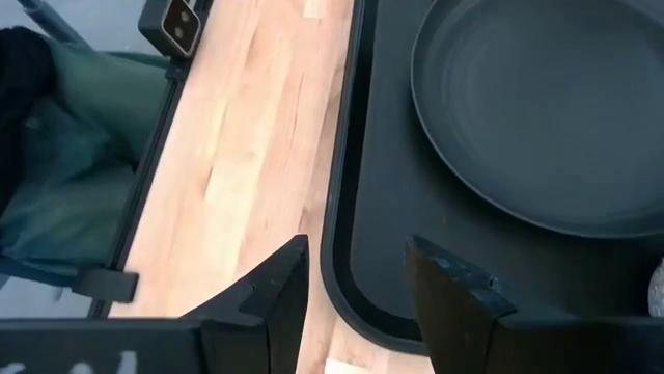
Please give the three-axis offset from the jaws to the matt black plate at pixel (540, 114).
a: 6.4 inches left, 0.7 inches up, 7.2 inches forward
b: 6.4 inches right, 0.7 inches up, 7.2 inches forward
b
